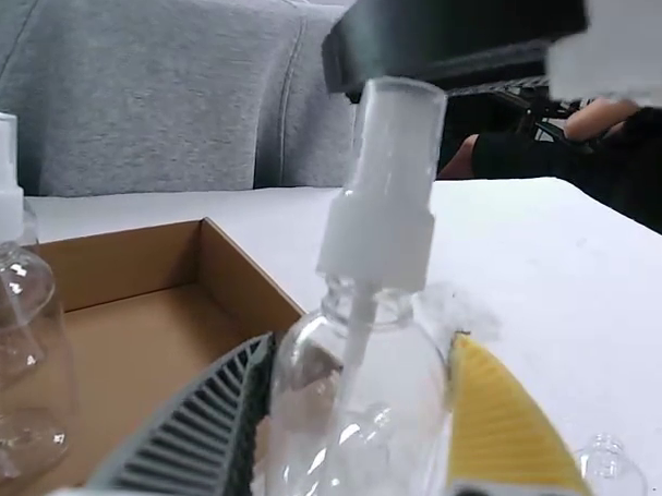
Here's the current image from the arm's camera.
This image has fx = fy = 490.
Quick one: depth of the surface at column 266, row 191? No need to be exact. Approx. 50 cm
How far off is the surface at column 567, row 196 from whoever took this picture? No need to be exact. Approx. 66 cm
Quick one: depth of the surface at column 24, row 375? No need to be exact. Approx. 19 cm
